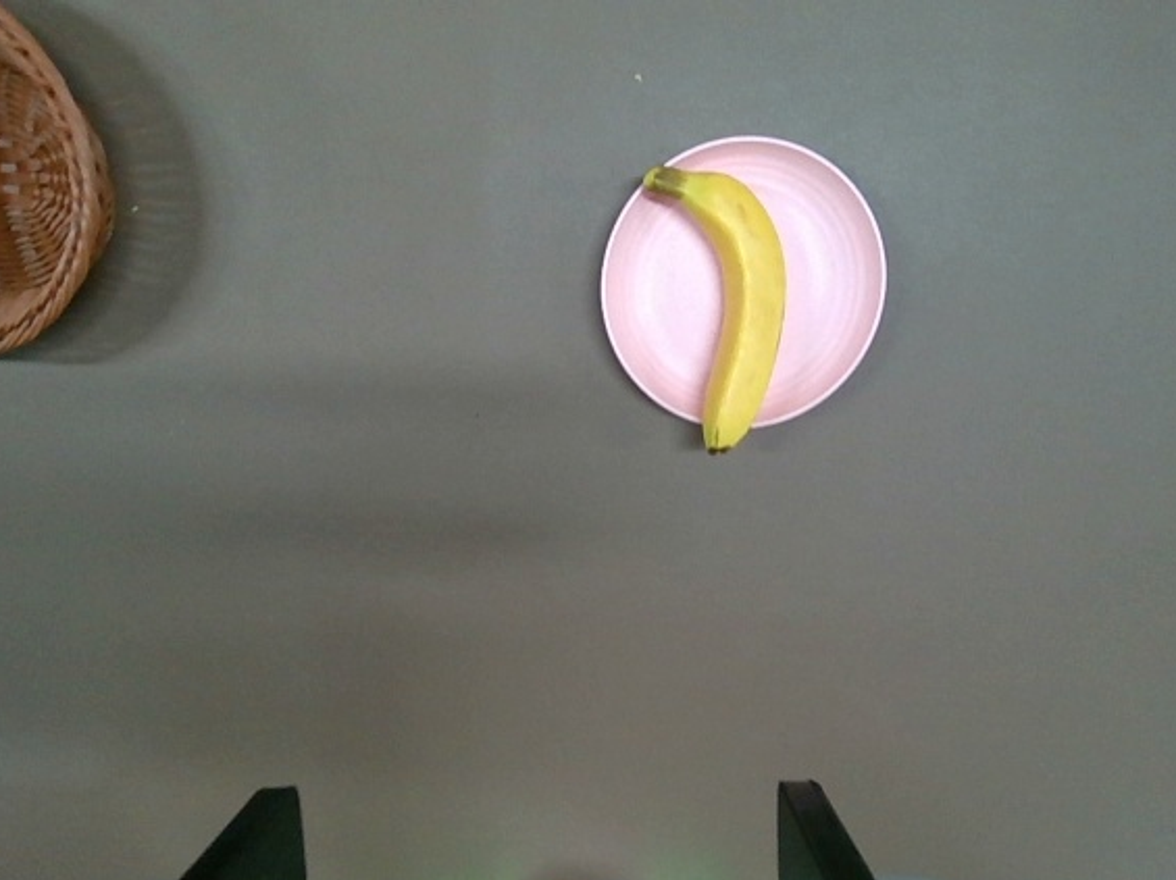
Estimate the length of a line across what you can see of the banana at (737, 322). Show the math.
Physical size ≈ 16.6 cm
Endpoints: (701, 171), (759, 412)
Size in the image = √((759 - 701)² + (412 - 171)²) = 248 px
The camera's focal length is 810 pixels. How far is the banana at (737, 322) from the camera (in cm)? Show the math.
Depth = focal length × physical size / size in the image = 810 × 16.6 / 248 = 54.2 cm
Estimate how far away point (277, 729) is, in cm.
69.3
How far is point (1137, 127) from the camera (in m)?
0.542
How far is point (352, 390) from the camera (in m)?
0.614
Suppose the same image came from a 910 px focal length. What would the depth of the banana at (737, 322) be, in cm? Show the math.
Depth = focal length × physical size / size in the image = 910 × 16.6 / 248 = 60.9 cm
